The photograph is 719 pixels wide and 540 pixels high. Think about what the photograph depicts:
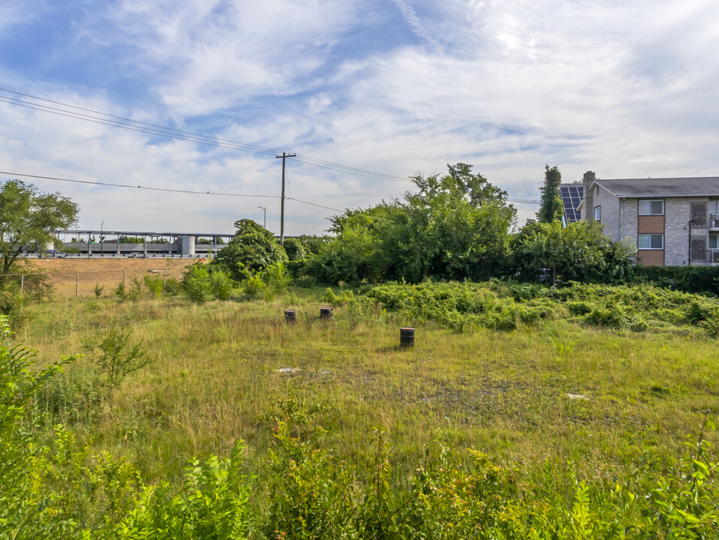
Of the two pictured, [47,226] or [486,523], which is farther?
[47,226]

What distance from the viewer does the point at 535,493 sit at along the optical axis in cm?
333

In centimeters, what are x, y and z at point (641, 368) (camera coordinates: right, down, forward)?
(528, 184, 742)

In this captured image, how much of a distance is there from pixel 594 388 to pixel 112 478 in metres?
6.79

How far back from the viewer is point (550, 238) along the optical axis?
62.5 feet

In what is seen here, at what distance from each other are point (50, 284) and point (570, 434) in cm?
2162

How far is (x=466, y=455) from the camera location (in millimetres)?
3914

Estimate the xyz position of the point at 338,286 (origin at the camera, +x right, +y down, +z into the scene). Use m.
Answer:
(-1.24, 1.01, 24.04)

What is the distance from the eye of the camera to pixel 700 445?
1.89 m

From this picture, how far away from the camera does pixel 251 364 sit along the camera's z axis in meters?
8.13

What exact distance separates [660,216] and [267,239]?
27409mm

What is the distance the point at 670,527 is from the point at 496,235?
20108mm

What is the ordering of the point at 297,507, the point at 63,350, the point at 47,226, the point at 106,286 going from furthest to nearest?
the point at 106,286, the point at 47,226, the point at 63,350, the point at 297,507

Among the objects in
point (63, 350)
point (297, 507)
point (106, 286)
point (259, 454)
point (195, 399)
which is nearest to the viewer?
point (297, 507)

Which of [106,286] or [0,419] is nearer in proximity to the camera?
[0,419]

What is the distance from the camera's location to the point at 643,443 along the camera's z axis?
4471 millimetres

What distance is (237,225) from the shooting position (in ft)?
83.8

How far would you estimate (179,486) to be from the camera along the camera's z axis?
11.7 ft

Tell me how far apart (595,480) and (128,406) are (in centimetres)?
563

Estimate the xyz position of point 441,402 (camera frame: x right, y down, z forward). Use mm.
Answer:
(1228, 1972, 5990)

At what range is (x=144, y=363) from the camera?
6.74 meters

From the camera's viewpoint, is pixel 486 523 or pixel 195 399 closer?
pixel 486 523

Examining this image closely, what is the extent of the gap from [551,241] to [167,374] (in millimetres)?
17300
